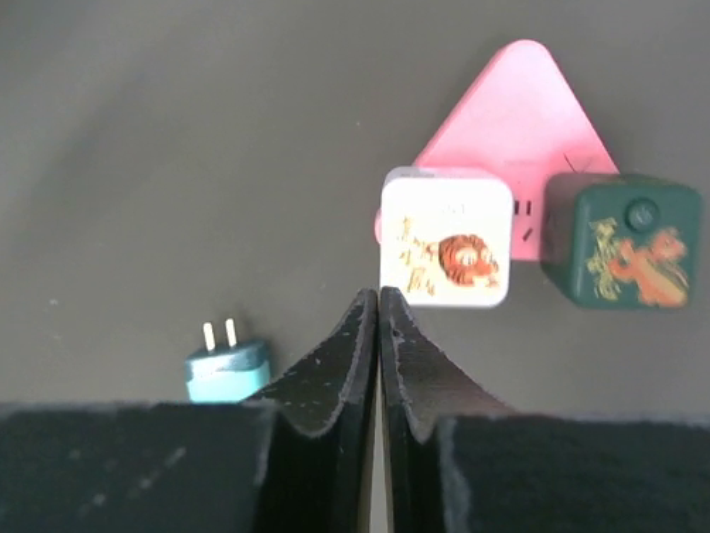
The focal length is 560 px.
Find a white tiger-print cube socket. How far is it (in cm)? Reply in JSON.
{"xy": [447, 218], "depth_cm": 23.9}
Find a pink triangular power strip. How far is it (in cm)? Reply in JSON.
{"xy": [521, 126], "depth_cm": 28.4}
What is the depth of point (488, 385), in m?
0.329
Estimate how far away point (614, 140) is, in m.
0.332
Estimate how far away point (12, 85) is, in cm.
33.4
